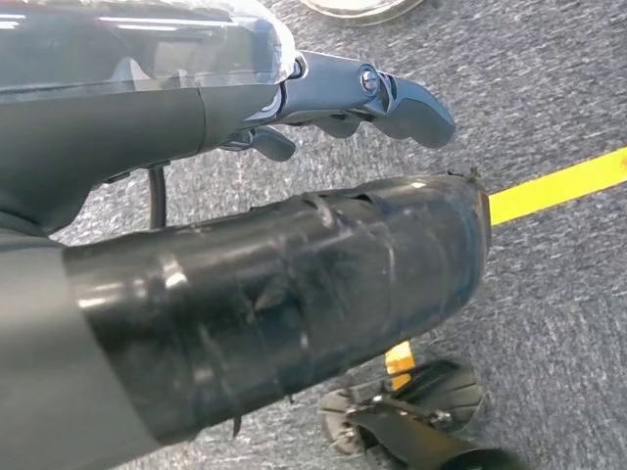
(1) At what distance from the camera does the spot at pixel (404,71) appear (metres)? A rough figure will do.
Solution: Approximately 0.69 m.
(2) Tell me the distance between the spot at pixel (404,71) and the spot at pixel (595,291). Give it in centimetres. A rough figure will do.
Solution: Just about 45 cm.
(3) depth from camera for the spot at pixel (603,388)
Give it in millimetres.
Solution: Maybe 556 mm.
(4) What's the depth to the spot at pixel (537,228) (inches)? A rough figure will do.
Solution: It's about 24 in away.
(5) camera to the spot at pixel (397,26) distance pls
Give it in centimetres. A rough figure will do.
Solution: Its depth is about 70 cm.
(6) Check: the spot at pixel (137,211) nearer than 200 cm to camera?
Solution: Yes.
